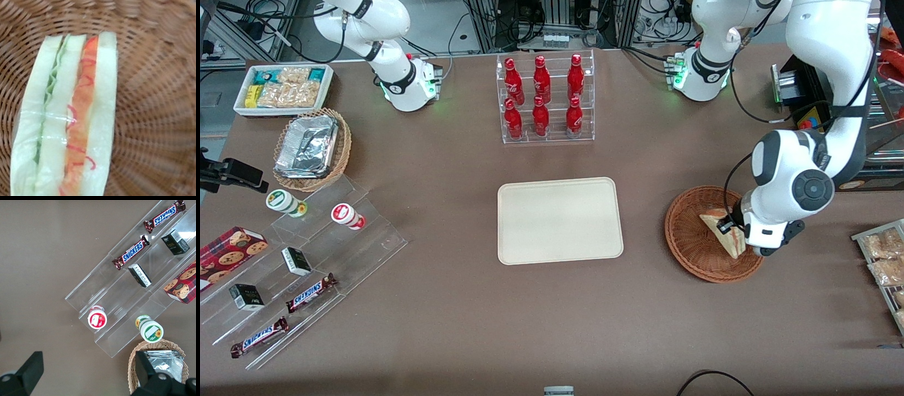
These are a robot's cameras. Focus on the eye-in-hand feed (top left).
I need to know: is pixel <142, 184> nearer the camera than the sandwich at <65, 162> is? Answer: no
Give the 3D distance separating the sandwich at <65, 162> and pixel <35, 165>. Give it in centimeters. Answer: 1.4 centimeters
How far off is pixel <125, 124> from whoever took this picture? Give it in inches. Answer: 10.6 inches
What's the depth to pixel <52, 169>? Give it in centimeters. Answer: 13.3 centimeters
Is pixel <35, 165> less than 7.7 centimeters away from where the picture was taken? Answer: no
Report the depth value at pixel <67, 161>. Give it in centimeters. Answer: 13.6 centimeters
